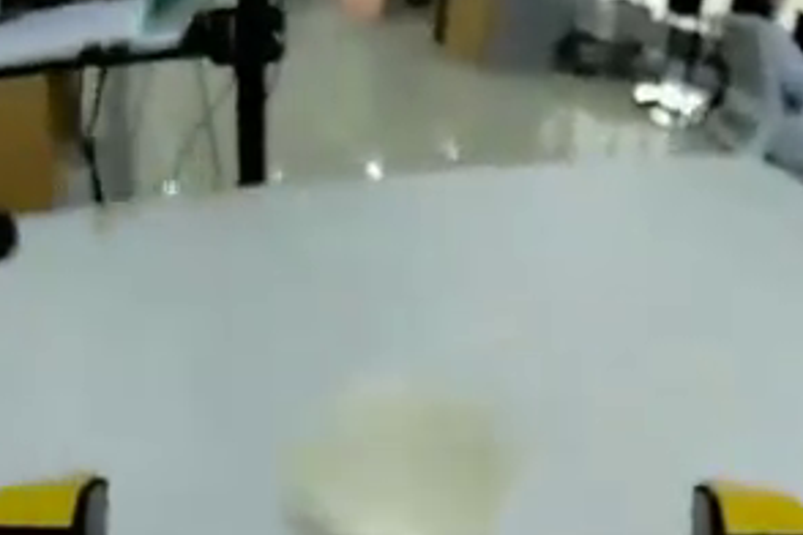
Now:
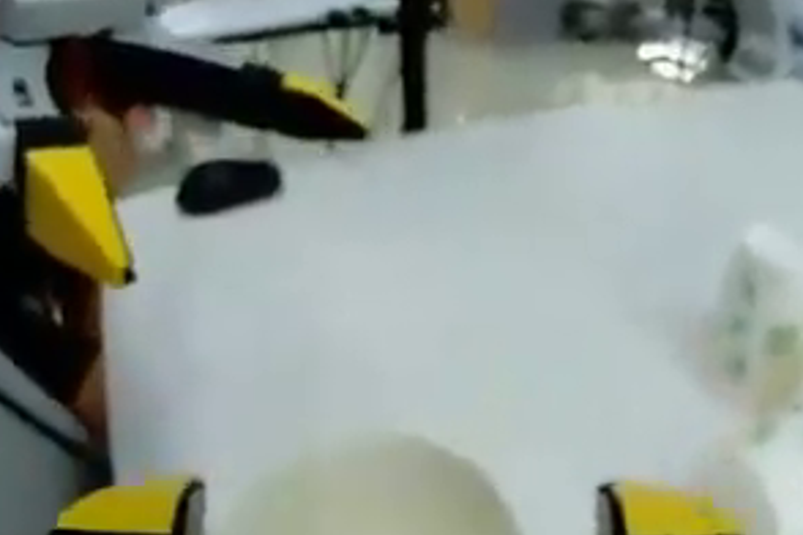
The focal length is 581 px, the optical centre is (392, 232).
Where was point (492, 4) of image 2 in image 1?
[487, 25]
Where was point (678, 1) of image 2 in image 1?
[681, 45]
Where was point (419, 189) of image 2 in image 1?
[137, 278]
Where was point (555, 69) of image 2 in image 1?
[540, 101]
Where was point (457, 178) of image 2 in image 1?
[190, 269]
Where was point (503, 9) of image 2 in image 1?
[498, 32]
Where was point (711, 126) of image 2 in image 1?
[603, 219]
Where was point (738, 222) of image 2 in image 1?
[536, 400]
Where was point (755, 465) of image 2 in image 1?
out of view
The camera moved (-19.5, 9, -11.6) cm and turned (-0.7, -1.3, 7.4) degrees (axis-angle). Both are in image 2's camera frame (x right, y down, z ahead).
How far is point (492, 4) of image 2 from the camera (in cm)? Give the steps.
Match in image 1: (487, 25)
Lens distortion: too large to triangulate
Estimated depth ≈ 478.3 cm
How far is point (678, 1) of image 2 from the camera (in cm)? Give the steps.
Match in image 1: (681, 45)
Lens distortion: too large to triangulate
Estimated depth ≈ 452.2 cm
